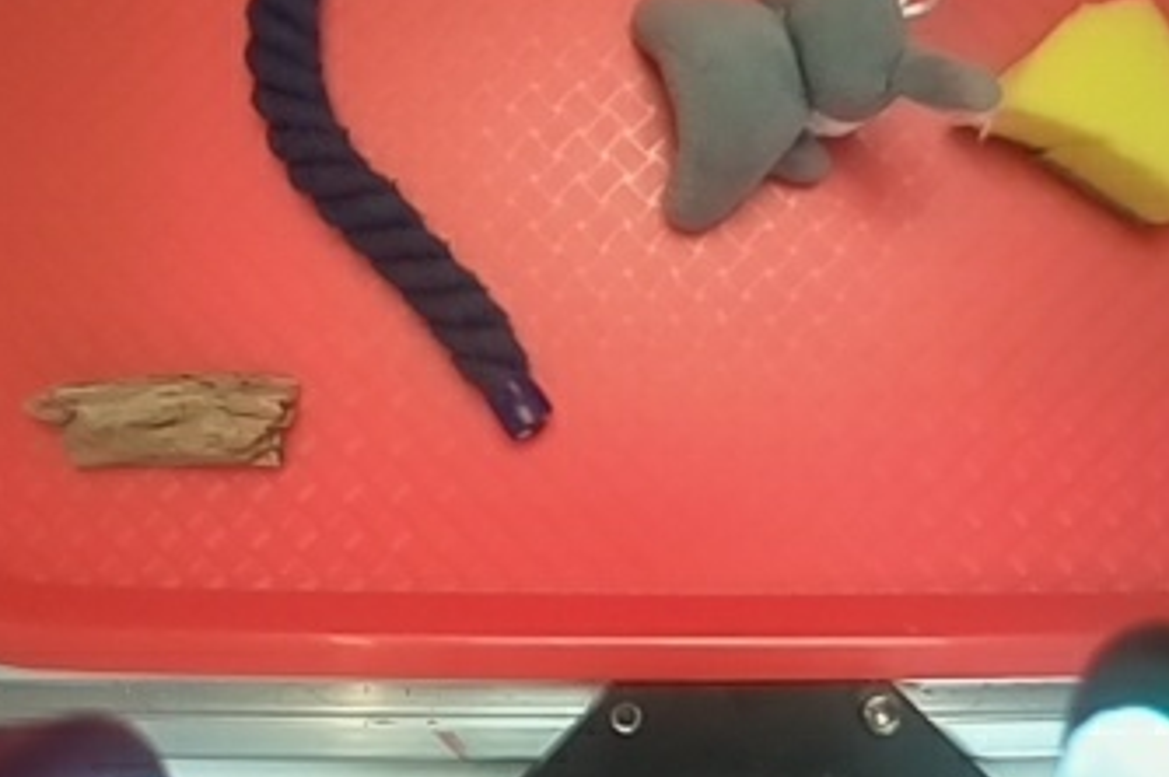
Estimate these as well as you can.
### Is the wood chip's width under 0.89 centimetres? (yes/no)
no

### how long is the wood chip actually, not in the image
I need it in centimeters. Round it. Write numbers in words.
six centimetres

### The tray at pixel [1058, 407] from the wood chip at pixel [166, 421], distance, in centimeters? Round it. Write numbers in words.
twenty-one centimetres

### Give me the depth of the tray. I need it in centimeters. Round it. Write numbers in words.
twenty-eight centimetres

